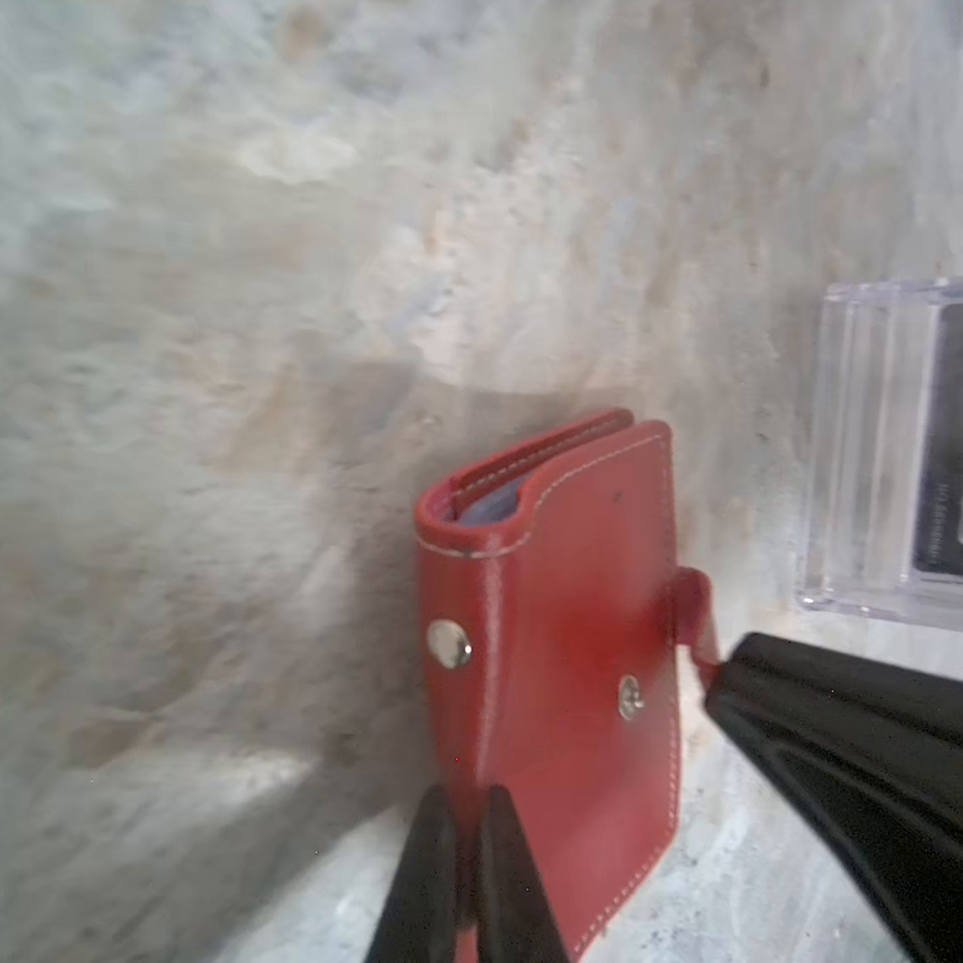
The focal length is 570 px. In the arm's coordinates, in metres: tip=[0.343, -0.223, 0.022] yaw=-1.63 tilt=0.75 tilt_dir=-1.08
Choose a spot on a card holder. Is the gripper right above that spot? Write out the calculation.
Card holder: pixel (554, 651)
Going straight down, the gripper lands at: (418, 778)
Error right in the picture ≈ 0.018 m
Error up in the picture ≈ 0.022 m
Picture right, in the arm's axes = (cos(yaw), sin(yaw)) = (cos(-1.63), sin(-1.63)) = (-0.059, -0.998)
Picture up, in the arm's axes = (-sin(yaw), cos(yaw)) = (0.998, -0.059)
Move = error right × picture right + error up × picture up = 0.018 × (-0.059, -0.998) + 0.022 × (0.998, -0.059) = (0.021, -0.019) m
New position = tip + move = (0.343, -0.223) + (0.021, -0.019) = (0.364, -0.242) m
Length of the move = √(0.021² + (-0.019)²) = 0.028 m
Lined up (within 0.02 m)? 0.028 ≥ 0.02, so no
